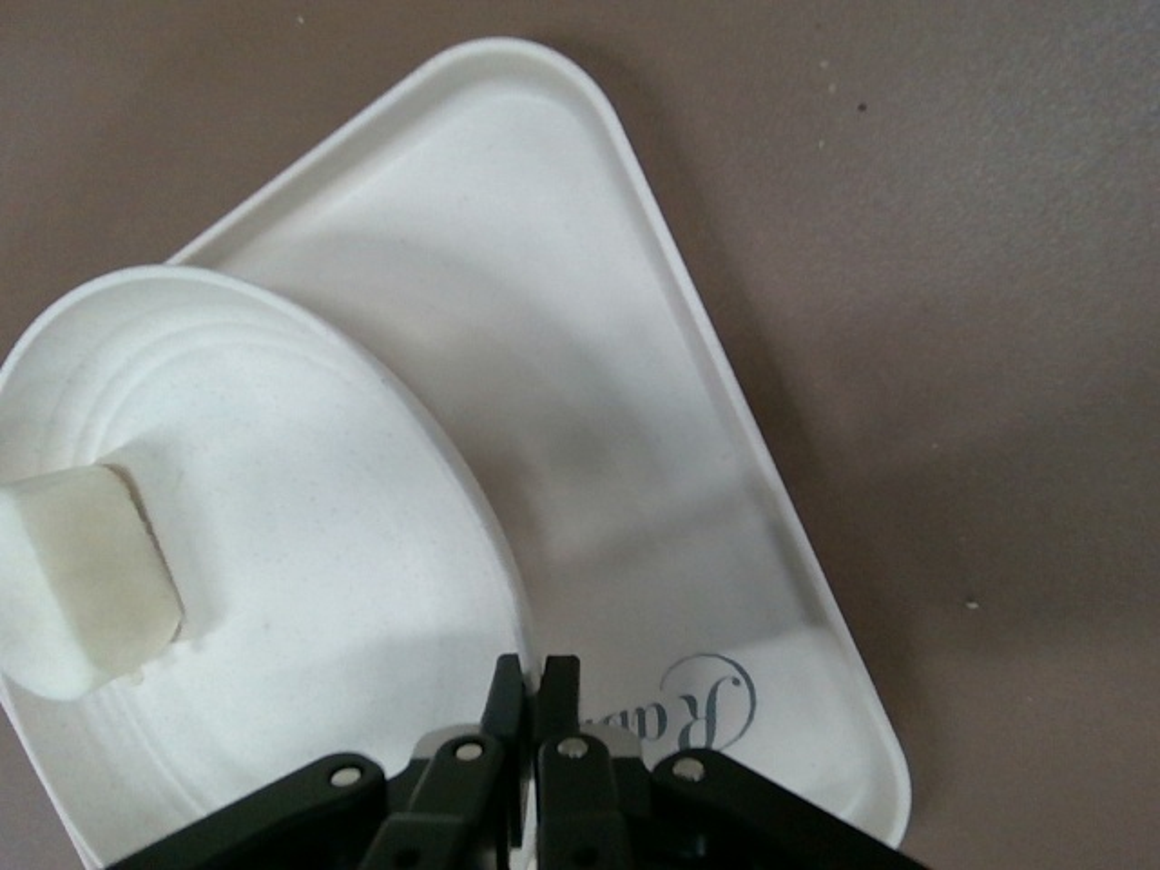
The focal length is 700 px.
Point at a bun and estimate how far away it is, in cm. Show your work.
Location: (82, 580)
Edge pixels: (92, 464), (92, 689)
Size in pixels = 689 - 464 = 225 px
Actual size ≈ 6.4 cm
Depth = focal length * actual size / size in pixels = 700 * 6.4 / 225 = 19.9 cm
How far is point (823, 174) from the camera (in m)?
0.15
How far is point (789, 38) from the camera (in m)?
0.15
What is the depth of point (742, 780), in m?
0.11
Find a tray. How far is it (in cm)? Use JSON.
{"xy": [599, 363], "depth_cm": 17.7}
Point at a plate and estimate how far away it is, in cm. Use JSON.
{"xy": [310, 526], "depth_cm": 20.4}
